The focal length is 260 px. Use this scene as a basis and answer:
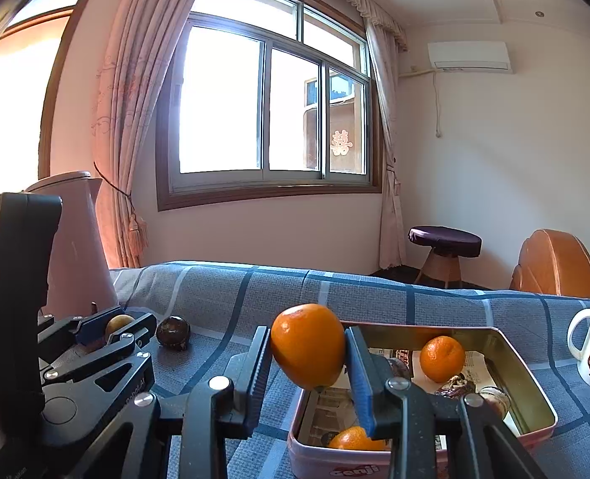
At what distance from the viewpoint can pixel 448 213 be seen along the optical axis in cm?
210.3

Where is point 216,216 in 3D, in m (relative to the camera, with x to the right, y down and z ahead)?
(-0.382, -0.119, 1.218)

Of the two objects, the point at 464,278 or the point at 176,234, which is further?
the point at 464,278

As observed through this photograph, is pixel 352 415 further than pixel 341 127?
No

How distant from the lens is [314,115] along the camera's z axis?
1.705 m

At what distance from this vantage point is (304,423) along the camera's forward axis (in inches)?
6.54

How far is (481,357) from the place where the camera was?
21.3 cm

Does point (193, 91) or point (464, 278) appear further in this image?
point (464, 278)

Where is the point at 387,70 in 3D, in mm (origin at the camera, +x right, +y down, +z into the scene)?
(793, -1535, 1826)

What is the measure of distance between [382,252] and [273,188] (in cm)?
135.2

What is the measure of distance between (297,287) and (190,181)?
40.64 inches

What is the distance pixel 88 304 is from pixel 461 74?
2871 mm

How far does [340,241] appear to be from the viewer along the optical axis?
192.4cm

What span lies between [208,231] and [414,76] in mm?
2429

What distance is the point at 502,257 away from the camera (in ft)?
5.775

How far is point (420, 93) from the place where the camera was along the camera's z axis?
203.4 cm

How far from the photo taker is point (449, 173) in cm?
202.7

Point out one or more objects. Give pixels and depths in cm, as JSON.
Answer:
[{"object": "pink tin", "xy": [361, 469], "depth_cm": 9.9}]
